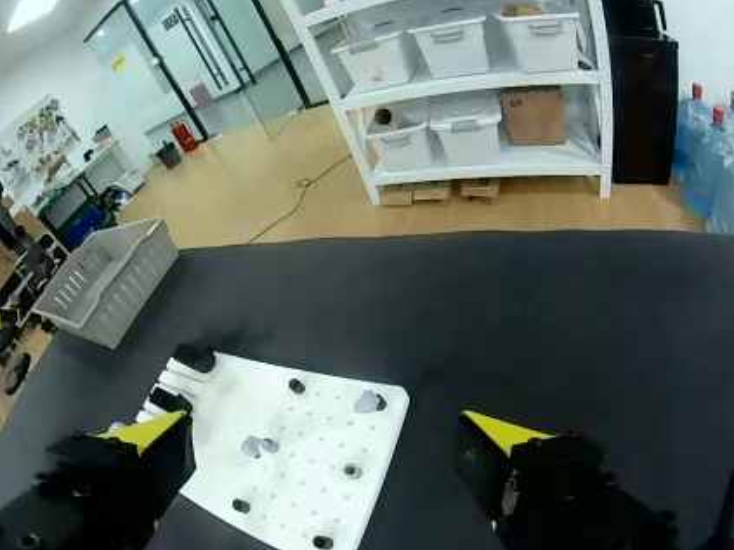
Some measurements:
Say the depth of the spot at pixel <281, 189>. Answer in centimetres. That's 231.5 centimetres.
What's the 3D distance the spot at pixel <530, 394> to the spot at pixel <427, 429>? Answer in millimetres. Estimated: 84 millimetres.
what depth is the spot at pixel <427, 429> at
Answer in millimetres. Maybe 262 millimetres.
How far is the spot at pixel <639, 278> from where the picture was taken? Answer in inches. Roughly 11.0 inches.
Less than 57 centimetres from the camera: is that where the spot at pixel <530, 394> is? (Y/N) Y
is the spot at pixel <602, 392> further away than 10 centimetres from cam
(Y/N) Y
